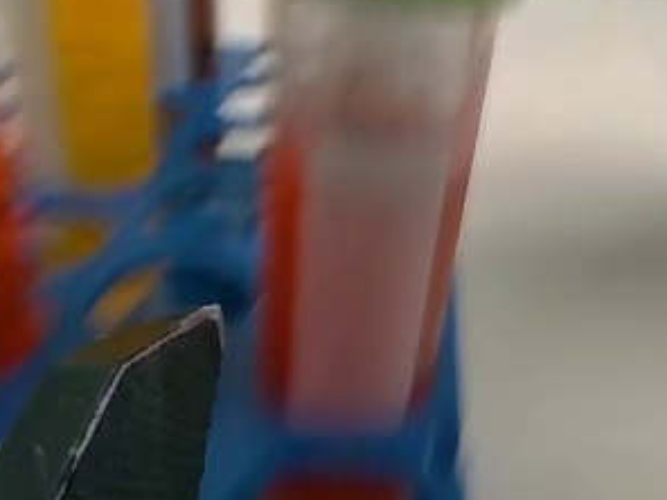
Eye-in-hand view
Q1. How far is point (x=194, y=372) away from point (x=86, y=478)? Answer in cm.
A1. 3.4 cm or so.

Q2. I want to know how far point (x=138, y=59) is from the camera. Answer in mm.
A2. The camera is 193 mm from point (x=138, y=59).

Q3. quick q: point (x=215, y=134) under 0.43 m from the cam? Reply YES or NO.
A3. YES

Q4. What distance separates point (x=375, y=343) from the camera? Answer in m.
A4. Point (x=375, y=343) sits about 0.107 m away.

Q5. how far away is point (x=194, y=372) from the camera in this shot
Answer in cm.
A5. That's 10.1 cm.

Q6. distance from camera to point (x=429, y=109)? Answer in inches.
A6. Maybe 3.6 in.

